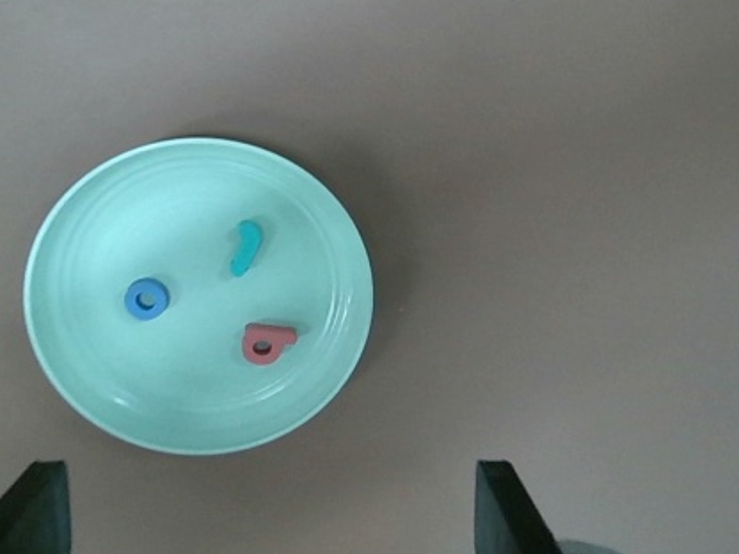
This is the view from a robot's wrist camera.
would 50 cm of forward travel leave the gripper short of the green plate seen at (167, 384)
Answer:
no
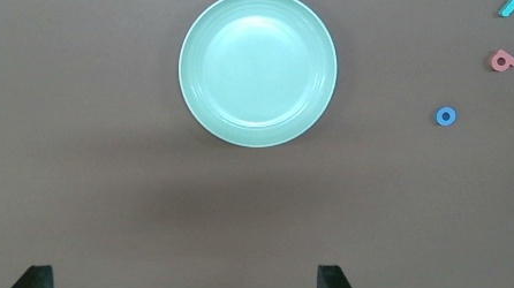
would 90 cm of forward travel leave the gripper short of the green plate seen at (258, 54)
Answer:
no
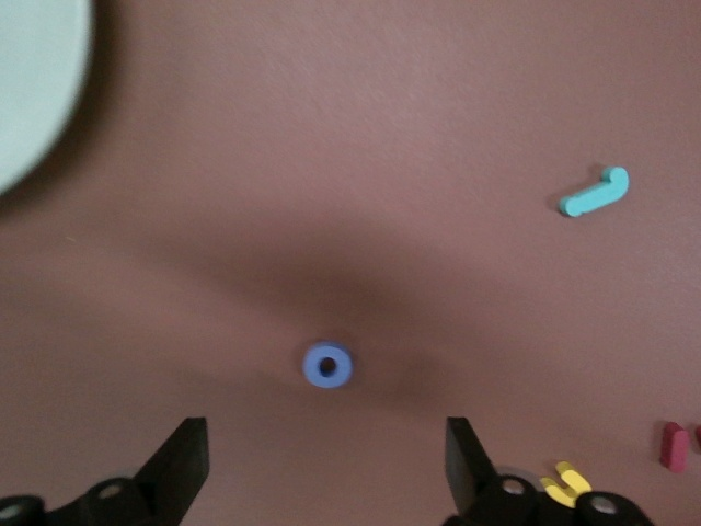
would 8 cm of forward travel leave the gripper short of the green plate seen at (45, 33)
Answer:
no
